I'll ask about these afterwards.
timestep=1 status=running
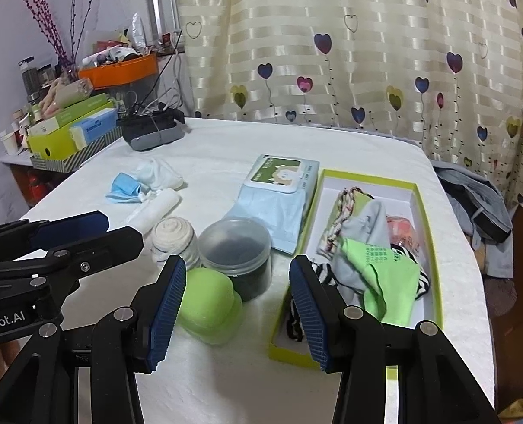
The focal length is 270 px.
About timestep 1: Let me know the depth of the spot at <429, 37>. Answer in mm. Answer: 500
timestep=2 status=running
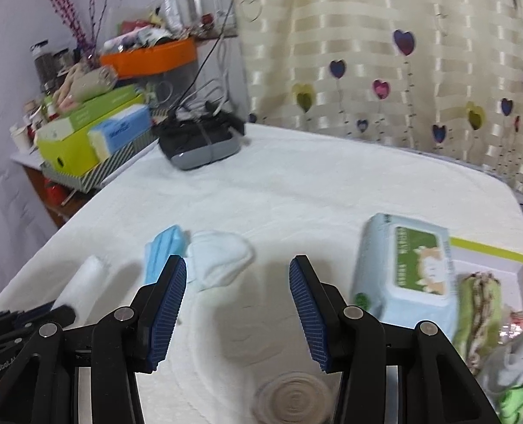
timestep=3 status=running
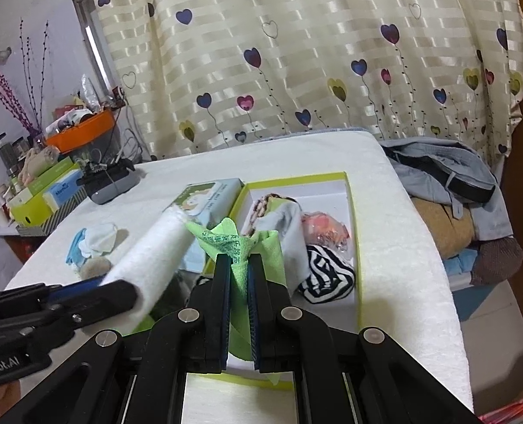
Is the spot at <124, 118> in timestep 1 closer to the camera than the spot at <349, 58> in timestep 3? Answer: Yep.
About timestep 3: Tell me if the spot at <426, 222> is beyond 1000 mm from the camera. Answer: Nope.
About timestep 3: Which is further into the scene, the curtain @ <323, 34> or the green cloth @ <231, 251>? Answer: curtain
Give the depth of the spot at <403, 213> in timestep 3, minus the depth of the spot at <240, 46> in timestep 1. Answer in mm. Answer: -345
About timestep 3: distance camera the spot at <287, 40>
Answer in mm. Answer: 603
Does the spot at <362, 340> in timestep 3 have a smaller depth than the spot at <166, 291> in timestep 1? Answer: Yep.
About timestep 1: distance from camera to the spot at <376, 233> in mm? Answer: 221
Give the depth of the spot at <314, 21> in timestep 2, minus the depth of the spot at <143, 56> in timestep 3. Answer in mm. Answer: -140
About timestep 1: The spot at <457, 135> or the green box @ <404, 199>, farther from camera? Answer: spot at <457, 135>
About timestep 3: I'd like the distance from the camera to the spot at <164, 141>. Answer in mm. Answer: 761
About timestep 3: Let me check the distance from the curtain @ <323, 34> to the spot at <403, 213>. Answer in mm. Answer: 556
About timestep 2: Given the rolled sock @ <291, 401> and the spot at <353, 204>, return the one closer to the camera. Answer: rolled sock @ <291, 401>
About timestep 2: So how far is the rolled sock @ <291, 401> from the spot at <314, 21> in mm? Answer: 641
